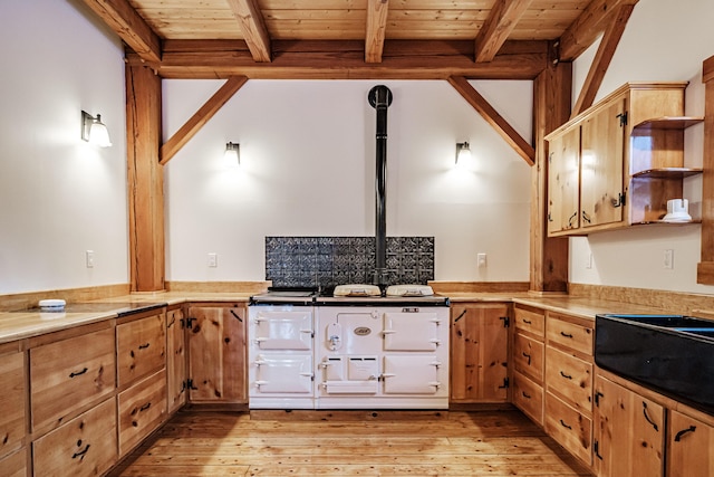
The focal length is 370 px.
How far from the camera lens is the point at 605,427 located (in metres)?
1.74

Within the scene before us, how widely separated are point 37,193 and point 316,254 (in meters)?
1.87

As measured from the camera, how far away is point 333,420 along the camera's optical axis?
8.48 feet

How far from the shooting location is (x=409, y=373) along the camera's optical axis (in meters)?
2.64

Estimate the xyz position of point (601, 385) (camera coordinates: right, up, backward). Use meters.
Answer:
(1.17, -0.71, -1.77)

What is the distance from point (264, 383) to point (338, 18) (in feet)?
8.76

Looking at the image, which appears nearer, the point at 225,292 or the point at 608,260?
the point at 608,260

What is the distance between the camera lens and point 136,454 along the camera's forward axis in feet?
7.19

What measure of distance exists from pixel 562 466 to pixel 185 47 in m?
3.87

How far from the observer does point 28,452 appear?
1.39 meters

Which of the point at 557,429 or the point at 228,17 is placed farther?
the point at 228,17

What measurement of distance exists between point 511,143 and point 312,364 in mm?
2398

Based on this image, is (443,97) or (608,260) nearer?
(608,260)

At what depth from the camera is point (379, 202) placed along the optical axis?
9.99 feet

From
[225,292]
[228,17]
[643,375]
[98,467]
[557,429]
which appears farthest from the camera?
[225,292]

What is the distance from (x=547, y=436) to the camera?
2400mm

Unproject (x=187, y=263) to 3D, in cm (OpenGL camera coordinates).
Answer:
(-146, -21, -318)

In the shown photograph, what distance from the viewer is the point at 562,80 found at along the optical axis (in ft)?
9.73

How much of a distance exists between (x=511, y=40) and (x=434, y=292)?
2.13 m

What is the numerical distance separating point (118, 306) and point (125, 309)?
7.7 inches

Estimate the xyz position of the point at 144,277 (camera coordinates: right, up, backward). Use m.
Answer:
(-1.72, -0.32, -2.98)

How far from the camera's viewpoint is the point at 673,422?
1342mm

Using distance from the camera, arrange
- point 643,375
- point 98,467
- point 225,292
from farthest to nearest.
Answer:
point 225,292 → point 98,467 → point 643,375
